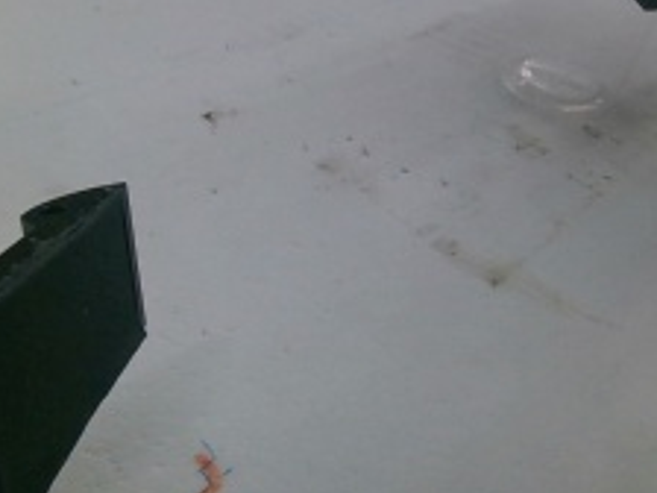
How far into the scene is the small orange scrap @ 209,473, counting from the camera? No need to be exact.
13 cm.

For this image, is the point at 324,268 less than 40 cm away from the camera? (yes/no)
Yes.

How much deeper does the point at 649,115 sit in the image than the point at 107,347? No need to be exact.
17 cm.

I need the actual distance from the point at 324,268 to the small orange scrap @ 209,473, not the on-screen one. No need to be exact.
6 cm.

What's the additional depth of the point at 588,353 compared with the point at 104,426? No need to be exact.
2 cm.

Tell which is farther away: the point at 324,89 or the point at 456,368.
The point at 324,89.

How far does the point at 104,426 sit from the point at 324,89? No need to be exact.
16 cm.

